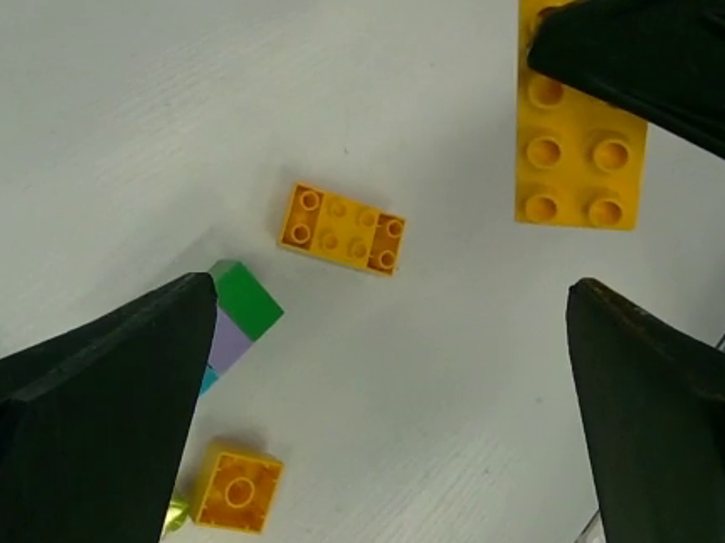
<question>If I crop a thin strip at a time from the left side, which of the green brick located at <246, 301> or the yellow brick located at <579, 153> stays in the picture longer?
(A) the green brick
(B) the yellow brick</question>
<answer>B</answer>
<question>If a sonar at the camera pinged, whose echo would come back last, the green brick located at <246, 301> or the yellow brick located at <579, 153>?
(A) the yellow brick
(B) the green brick</question>
<answer>B</answer>
<question>Panning which way, left or right, would carry the green brick located at <246, 301> out of view before it ever reaches the centre?
(A) left
(B) right</question>
<answer>B</answer>
<question>If objects in the photo were listed from top to bottom, which of the yellow brick located at <579, 153> or the green brick located at <246, 301> would come earlier?
(A) the yellow brick
(B) the green brick</question>
<answer>A</answer>
<question>After a vertical cut through the gripper's center, which piece, right or left, should I keep to hold on to the yellow brick located at <579, 153>?
(A) left
(B) right</question>
<answer>B</answer>
